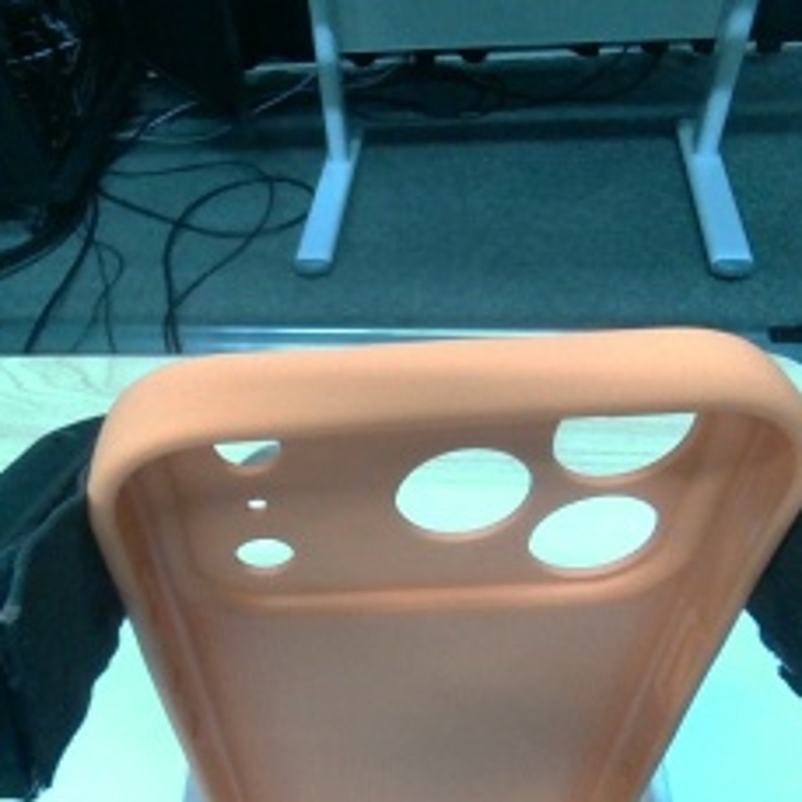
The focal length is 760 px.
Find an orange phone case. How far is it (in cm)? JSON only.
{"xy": [425, 688], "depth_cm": 10.1}
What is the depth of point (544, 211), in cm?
151.7
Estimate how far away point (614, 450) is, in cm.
32.9
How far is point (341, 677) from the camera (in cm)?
9.9
